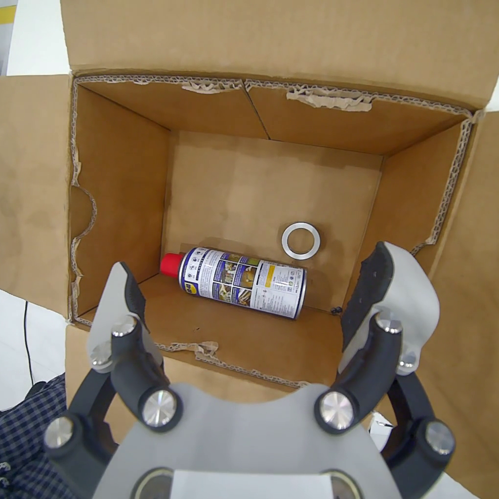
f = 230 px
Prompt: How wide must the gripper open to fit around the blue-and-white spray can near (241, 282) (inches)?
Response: 2.4 inches or so.

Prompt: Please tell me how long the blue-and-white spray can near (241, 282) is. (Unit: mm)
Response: That's around 190 millimetres.

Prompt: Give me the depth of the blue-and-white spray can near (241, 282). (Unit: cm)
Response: Estimated at 27.9 centimetres.

